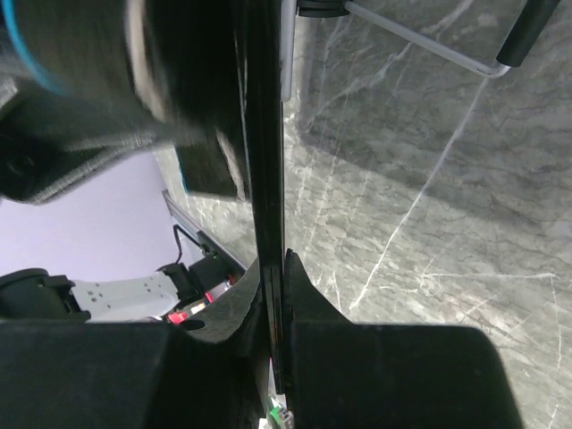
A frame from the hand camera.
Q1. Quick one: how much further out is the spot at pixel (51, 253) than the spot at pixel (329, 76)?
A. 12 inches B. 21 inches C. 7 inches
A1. B. 21 inches

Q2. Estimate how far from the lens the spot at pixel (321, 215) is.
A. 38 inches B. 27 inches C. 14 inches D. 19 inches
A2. C. 14 inches

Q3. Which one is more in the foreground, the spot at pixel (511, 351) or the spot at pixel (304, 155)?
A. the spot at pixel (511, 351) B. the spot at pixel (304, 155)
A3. A. the spot at pixel (511, 351)

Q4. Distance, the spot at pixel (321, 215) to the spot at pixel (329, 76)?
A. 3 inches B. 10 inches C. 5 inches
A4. C. 5 inches

